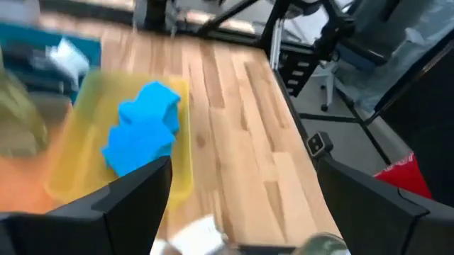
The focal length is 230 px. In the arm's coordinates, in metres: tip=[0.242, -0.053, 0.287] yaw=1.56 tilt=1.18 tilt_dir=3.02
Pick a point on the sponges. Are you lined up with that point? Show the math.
Sponges: pixel (142, 127)
Spot straight below the gripper: below the image
Gap right in the image: about -0.108 m
Gap up in the image: about 0.219 m
Image right, in the arm's axes = (cos(yaw), sin(yaw)) = (cos(1.56), sin(1.56)) = (0.011, 1.000)
Image up, in the arm's axes = (-sin(yaw), cos(yaw)) = (-1.000, 0.011)
Move = gap right * image right + gap up * image up = -0.108 * (0.011, 1.000) + 0.219 * (-1.000, 0.011) = (-0.220, -0.106) m
Target = tip + move = (0.242, -0.053) + (-0.220, -0.106) = (0.022, -0.159) m
Length of the move = sqrt((-0.220)^2 + (-0.106)^2) = 0.244 m
Lined up (within 0.02 m)? 0.244 >= 0.02, so no
